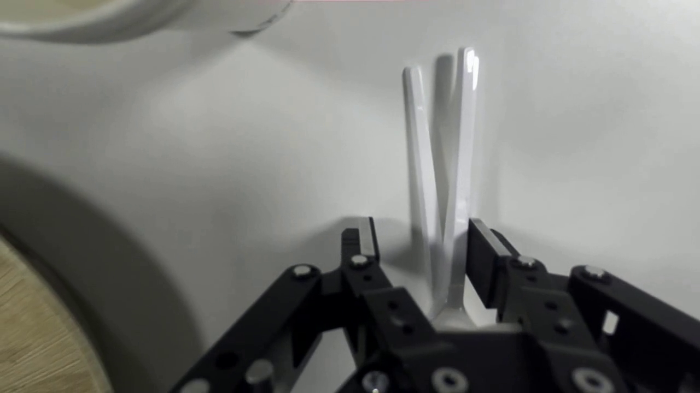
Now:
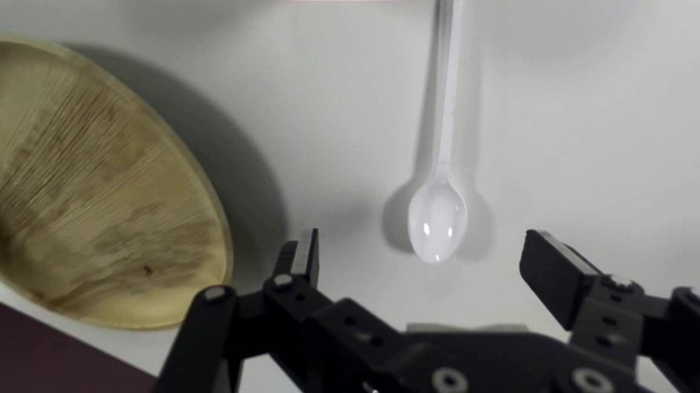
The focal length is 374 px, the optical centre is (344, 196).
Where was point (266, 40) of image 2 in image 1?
[167, 129]
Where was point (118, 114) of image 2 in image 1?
out of view
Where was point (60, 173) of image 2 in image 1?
out of view
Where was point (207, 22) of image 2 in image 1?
[84, 105]
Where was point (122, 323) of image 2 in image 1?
out of view
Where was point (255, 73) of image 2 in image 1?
[154, 172]
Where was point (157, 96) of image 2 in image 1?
[16, 203]
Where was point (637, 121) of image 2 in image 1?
[666, 229]
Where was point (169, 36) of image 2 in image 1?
[31, 124]
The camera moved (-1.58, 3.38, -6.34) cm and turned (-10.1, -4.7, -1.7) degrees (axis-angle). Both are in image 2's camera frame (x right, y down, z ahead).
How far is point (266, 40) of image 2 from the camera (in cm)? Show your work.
Match in image 1: (167, 129)
Lens distortion: small
Corrected for the turn = (167, 129) rotated by (10.1, 4.7, 1.7) degrees = (199, 57)
Disparity in x = 199 - 266 = -67 px
Pixels from centre = 199 - 344 = -145 px
Depth = (focal length * move right - pixels from centre * move ahead) / disparity = (374 * (-1.58) - (-145) * (-6.34)) / (-67) = (-590.92 - 919.3) / (-67) = -1510.22 / (-67) = 22.5 cm
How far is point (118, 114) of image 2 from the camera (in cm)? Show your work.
Match in image 1: out of view, so can't triangulate
Depth: about 25.8 cm
